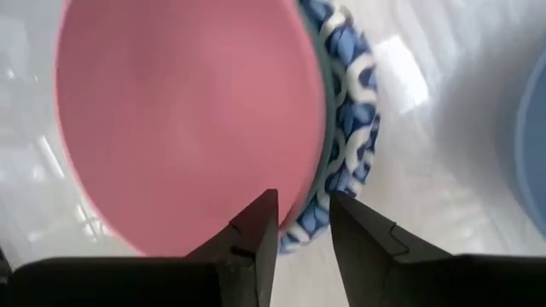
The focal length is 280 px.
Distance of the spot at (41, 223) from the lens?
336 mm, roughly.

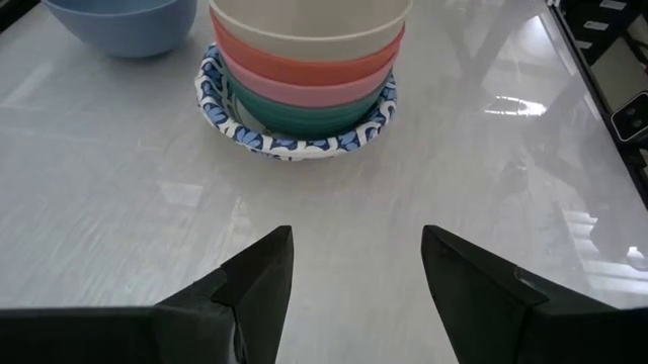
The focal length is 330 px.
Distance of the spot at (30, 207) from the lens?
259 mm, roughly.

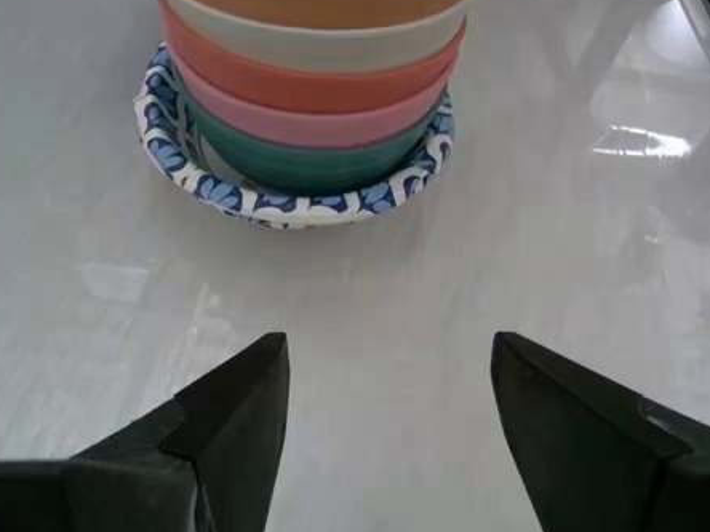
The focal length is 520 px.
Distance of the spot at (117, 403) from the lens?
240 mm, roughly.

